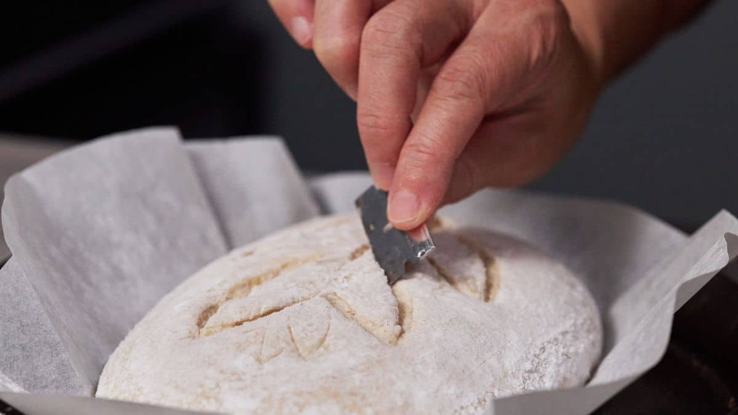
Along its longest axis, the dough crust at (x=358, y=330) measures one hundred eighty-one millimetres.
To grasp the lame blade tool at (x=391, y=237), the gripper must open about twenty-three millimetres.
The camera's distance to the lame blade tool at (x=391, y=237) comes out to four hundred forty-two millimetres.
